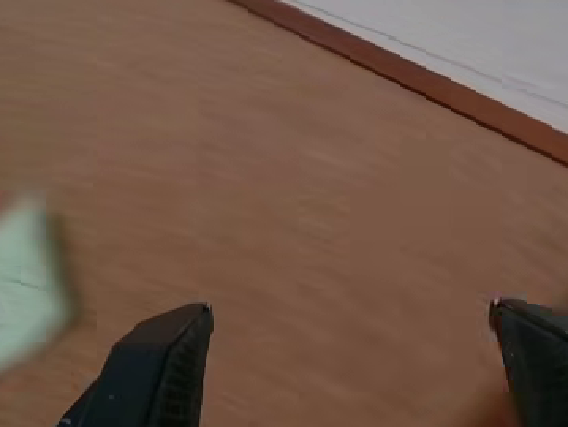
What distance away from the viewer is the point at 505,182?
221 mm

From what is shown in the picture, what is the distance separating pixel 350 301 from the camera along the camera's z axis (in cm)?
17.7

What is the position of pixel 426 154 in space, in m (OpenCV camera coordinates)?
(0.053, -0.022, 0.234)

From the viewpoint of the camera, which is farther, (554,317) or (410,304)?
(410,304)

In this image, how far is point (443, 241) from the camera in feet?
0.64

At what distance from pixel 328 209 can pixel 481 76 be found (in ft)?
0.37

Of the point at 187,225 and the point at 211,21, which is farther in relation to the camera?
the point at 211,21

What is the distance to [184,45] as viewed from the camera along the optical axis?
0.30 metres

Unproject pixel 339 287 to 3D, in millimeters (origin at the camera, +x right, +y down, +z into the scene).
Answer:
(16, 22, 181)

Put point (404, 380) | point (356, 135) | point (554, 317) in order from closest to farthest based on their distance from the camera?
point (554, 317)
point (404, 380)
point (356, 135)

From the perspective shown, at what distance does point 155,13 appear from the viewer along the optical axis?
12.71 inches

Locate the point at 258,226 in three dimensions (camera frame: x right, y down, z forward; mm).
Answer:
(-8, 5, 201)

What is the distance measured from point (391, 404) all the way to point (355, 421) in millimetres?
11

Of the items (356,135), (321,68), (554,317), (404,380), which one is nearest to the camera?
(554,317)

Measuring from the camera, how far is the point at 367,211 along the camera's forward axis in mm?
207

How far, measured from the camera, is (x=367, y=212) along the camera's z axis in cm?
20.6

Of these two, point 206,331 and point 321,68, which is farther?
point 321,68

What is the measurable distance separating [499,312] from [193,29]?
24.6cm

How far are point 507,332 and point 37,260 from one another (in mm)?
145

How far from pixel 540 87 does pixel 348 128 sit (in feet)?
0.29

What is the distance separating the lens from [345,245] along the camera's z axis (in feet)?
0.64

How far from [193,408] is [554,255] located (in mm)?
148

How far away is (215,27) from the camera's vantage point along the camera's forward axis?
0.31 meters
